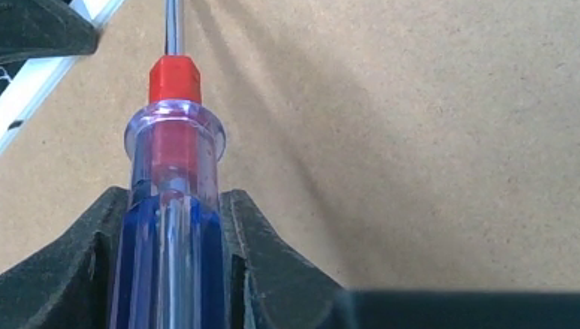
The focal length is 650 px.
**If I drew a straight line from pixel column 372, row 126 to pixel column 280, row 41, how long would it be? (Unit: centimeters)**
I'd say 4.1 centimeters.

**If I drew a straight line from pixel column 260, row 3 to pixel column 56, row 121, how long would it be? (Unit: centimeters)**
I'd say 10.6 centimeters.

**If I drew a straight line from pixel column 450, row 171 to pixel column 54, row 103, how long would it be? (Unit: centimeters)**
I'd say 16.1 centimeters.

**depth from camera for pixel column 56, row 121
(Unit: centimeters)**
It's roughly 25.5 centimeters from the lens.

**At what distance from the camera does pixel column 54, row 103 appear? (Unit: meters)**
The camera is 0.255 meters from pixel column 54, row 103.

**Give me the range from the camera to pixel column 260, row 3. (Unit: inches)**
About 8.0 inches.

